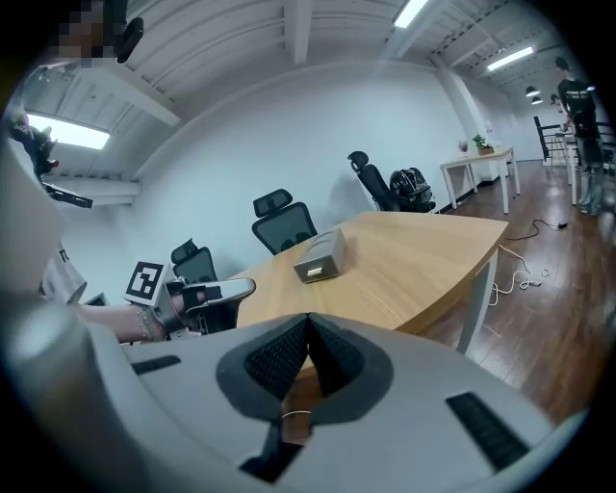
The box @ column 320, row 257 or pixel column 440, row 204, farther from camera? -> pixel column 440, row 204
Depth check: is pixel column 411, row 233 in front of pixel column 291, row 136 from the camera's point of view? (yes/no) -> yes
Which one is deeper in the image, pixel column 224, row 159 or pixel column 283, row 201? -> pixel column 224, row 159
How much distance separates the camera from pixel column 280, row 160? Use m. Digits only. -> 1.54
